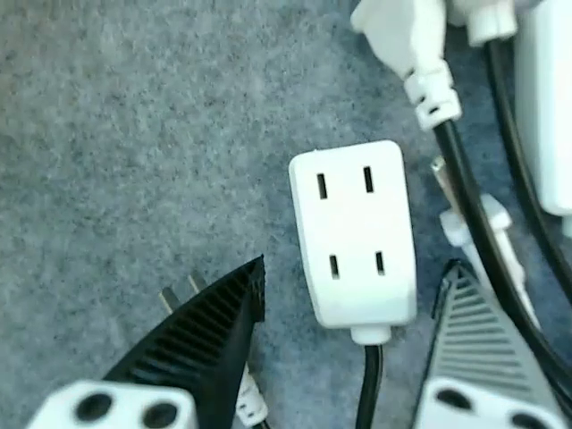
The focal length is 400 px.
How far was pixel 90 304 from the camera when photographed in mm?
151

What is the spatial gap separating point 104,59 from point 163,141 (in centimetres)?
3.4

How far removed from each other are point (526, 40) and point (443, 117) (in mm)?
27

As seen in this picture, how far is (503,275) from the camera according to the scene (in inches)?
3.63

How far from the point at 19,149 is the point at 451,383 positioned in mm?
157

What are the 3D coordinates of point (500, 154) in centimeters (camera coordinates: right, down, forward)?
(5.9, -1.6, 11.1)

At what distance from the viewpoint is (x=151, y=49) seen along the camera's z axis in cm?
13.0

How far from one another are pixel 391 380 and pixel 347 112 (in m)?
0.08

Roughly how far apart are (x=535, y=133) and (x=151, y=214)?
115 millimetres

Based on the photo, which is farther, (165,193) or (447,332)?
(165,193)

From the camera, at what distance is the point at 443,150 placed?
0.09 meters

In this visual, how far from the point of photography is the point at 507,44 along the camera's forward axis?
0.10 meters

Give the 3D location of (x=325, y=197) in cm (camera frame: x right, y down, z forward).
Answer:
(1.0, -0.5, 10.4)

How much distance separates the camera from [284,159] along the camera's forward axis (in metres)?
0.12

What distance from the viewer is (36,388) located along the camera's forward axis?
0.16 m

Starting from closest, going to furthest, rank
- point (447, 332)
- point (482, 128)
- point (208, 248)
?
point (447, 332), point (482, 128), point (208, 248)

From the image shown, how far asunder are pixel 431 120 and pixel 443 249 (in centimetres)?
4.3

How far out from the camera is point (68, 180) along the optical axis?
5.70 inches

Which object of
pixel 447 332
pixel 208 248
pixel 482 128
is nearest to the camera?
pixel 447 332

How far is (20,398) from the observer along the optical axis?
0.17 m

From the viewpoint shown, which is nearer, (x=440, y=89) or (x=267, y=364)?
(x=440, y=89)

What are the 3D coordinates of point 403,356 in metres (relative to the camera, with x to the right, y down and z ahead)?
(0.037, 0.044, 0.126)

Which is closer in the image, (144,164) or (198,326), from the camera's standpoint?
(198,326)
